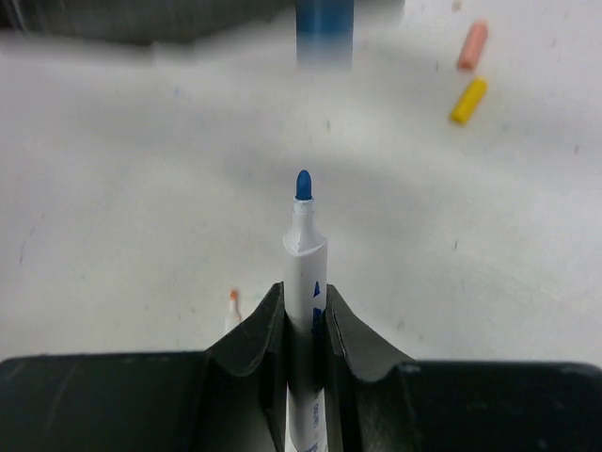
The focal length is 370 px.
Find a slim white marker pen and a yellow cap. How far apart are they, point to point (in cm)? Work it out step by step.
Slim white marker pen: at (306, 421), depth ≈ 12.2 cm
Yellow cap: at (467, 104), depth ≈ 24.9 cm
Difference in the image plane ≈ 18.4 cm
Depth difference = 24.9 - 12.2 = 12.7 cm
Total distance = √(difference in the image plane² + depth difference²) = √(18.4² + 12.7²) = 22.4 cm
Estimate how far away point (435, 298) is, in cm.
24.8
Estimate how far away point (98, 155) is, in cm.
37.4
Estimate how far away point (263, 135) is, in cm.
30.9
